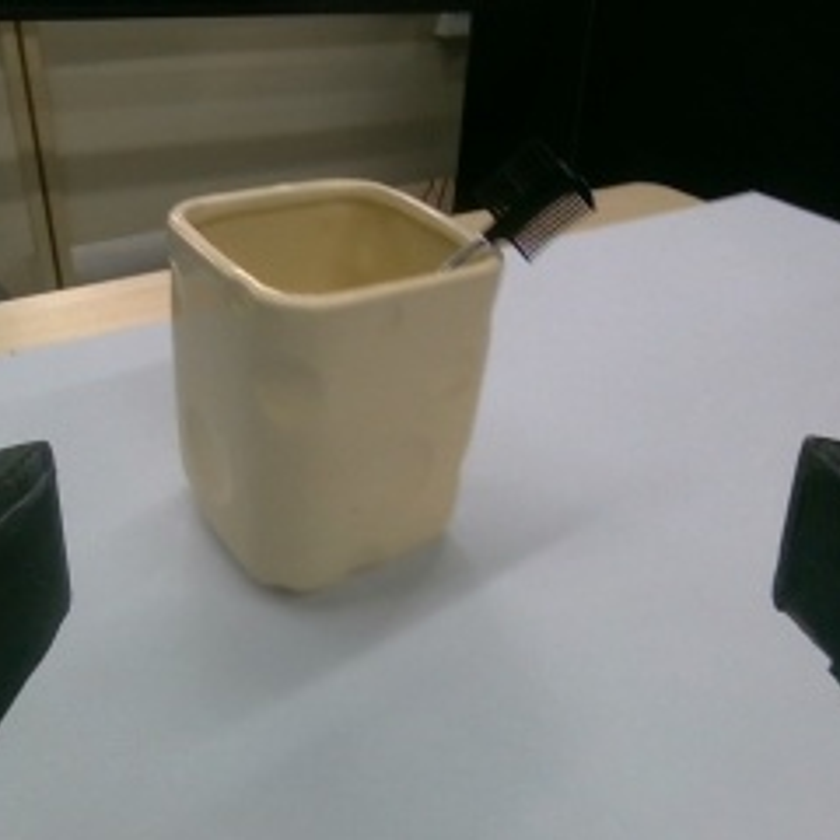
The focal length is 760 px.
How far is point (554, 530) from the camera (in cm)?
28.5
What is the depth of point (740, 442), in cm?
33.9
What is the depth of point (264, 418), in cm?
20.4
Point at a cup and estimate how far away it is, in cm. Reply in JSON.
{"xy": [330, 383], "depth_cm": 19.7}
